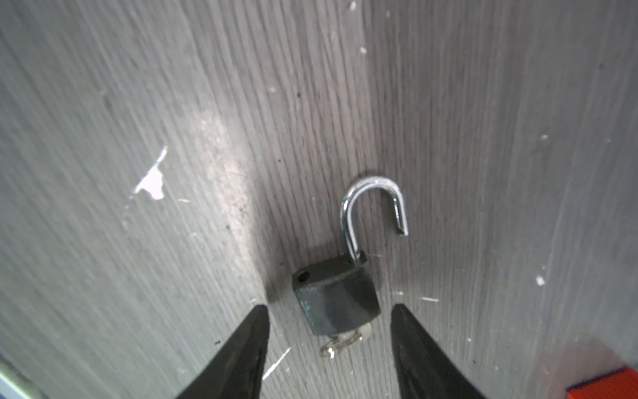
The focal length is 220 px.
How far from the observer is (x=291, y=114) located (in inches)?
2.92

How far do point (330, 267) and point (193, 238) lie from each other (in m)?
0.055

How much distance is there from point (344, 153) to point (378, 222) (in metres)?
0.031

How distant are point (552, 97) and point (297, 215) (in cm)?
10.0

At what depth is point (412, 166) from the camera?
0.084 metres

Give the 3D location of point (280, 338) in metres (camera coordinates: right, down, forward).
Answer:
(-0.024, 0.070, 0.113)

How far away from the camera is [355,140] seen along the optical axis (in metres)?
0.079

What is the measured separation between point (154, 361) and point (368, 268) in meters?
0.117

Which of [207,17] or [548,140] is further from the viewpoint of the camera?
[548,140]

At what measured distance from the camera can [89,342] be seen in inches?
4.06

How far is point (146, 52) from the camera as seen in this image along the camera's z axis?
6.4 cm

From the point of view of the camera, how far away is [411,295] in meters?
0.109

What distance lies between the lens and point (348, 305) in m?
0.090

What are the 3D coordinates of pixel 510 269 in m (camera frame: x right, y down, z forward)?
(0.089, 0.036, 0.109)

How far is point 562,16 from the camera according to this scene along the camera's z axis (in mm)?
70
